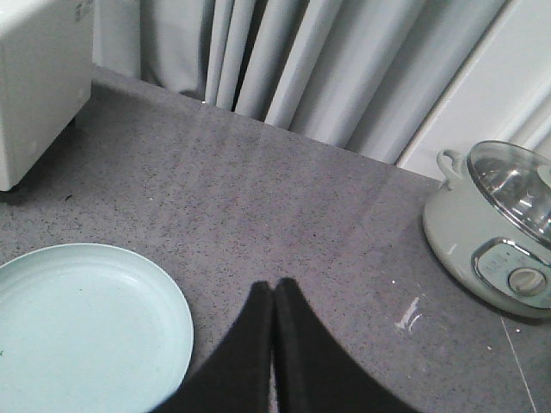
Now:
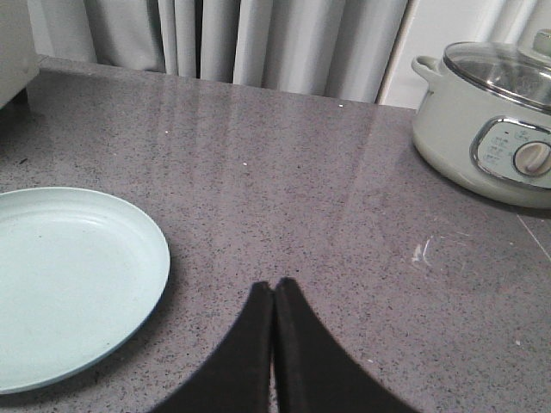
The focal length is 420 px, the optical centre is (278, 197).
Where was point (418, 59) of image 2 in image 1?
[444, 152]
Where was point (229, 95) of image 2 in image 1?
[261, 138]
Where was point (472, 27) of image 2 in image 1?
[503, 118]
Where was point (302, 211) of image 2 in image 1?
[311, 288]
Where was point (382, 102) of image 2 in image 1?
[401, 165]
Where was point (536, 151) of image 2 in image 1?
[530, 277]
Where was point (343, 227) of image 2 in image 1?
[344, 311]
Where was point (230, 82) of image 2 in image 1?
[263, 120]
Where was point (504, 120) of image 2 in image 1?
[507, 242]
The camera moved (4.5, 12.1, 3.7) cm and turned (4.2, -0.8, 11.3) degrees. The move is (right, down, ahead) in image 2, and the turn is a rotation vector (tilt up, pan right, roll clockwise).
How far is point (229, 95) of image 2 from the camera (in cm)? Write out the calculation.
Same point in image 1: (261, 138)
Lens distortion: small
With the camera's turn undone = (261, 138) rotated by (-4.2, 0.8, -11.3) degrees = (259, 173)
Parallax in y = 173 - 95 = 78 px
Pixels from centre = 173 - 197 = -24 px
Depth = (focal length * move down - pixels from centre * move ahead) / parallax = (420 * 12.1 - (-24) * 3.7) / 78 = (5082 - (-88.8)) / 78 = 5170.8 / 78 = 66.3 cm
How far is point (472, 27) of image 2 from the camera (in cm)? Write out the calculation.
Same point in image 1: (503, 118)
Lens distortion: small
With the camera's turn undone = (503, 118) rotated by (-4.2, 0.8, -11.3) degrees = (490, 106)
Parallax in y = 106 - 27 = 79 px
Pixels from centre = 106 - 197 = -91 px
Depth = (focal length * move down - pixels from centre * move ahead) / parallax = (420 * 12.1 - (-91) * 3.7) / 79 = (5082 - (-336.7)) / 79 = 5418.7 / 79 = 68.6 cm
